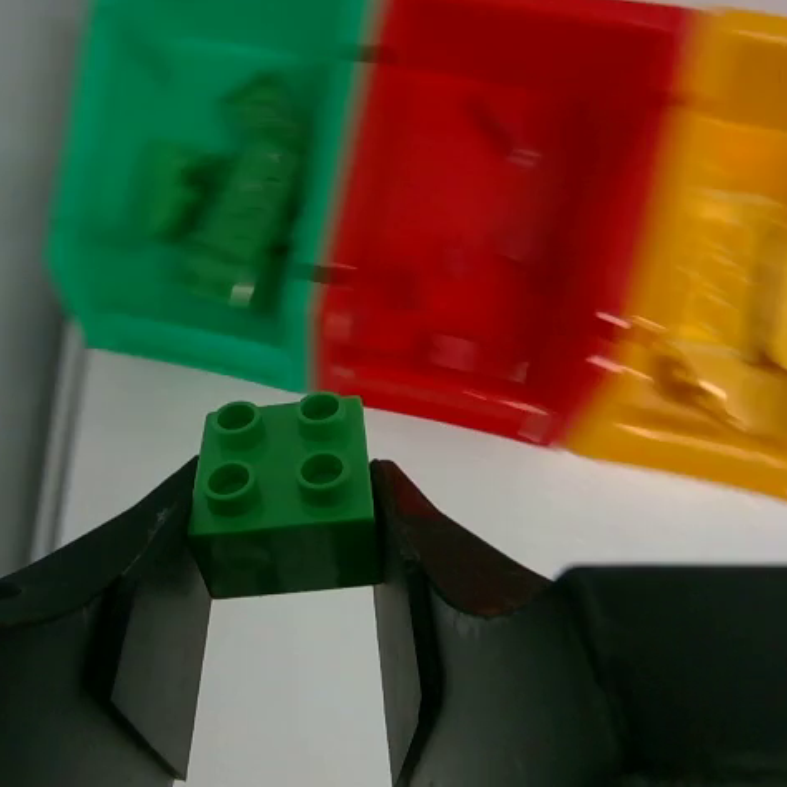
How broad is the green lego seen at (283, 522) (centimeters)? 3.1 cm
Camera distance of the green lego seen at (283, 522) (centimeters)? 10.6 cm
